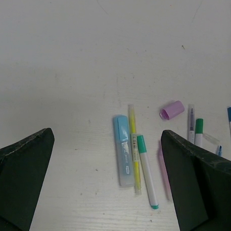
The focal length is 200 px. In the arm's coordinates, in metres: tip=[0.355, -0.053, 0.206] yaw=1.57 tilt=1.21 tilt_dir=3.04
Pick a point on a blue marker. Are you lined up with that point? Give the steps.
Blue marker: at (125, 150)
Spot straight below the gripper: (81, 155)
Offset right in the picture ≈ 0.071 m
Offset up in the picture ≈ 0.009 m
Picture right, in the arm's axes = (cos(yaw), sin(yaw)) = (cos(1.57), sin(1.57)) = (0.001, 1.000)
Picture up, in the arm's axes = (-sin(yaw), cos(yaw)) = (-1.000, 0.001)
Move = offset right × picture right + offset up × picture up = 0.071 × (0.001, 1.000) + 0.009 × (-1.000, 0.001) = (-0.009, 0.071) m
Goal = tip + move = (0.355, -0.053) + (-0.009, 0.071) = (0.346, 0.018) m
Length of the move = √((-0.009)² + 0.071²) = 0.072 m
Lined up (within 0.02 m)? 0.072 ≥ 0.02, so no
